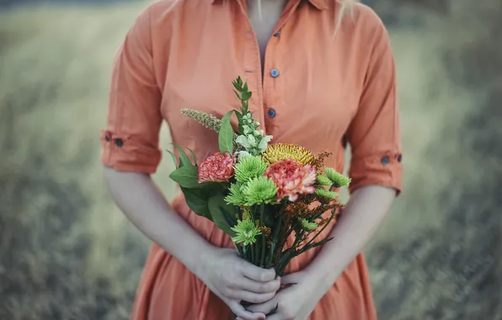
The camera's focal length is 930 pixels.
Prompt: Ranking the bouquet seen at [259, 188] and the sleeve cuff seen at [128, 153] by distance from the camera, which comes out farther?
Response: sleeve cuff

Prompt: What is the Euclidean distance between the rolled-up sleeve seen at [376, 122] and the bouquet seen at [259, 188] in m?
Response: 0.35

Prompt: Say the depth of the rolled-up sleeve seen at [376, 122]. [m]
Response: 1.56

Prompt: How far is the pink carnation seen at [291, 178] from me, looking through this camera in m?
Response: 1.29

